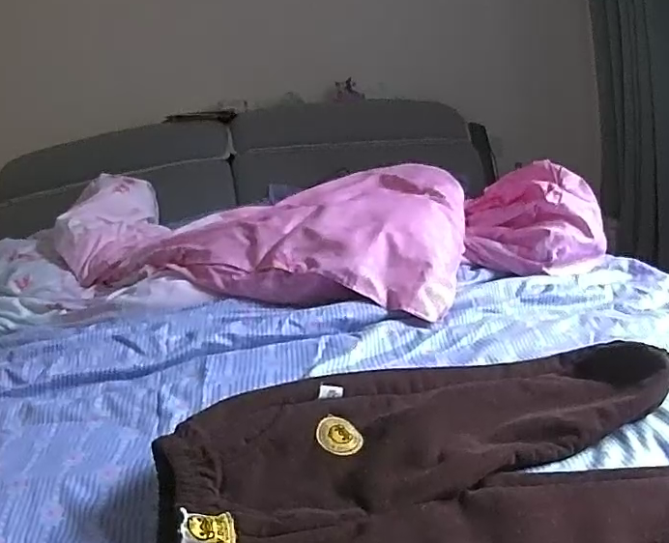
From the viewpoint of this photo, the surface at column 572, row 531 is 15 inches away.
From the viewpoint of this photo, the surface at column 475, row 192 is 84 inches away.
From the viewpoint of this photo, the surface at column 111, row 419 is 24 inches away.
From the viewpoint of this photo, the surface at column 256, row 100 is 90 inches away.
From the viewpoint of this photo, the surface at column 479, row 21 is 93 inches away.
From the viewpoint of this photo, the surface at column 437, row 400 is 21 inches away.
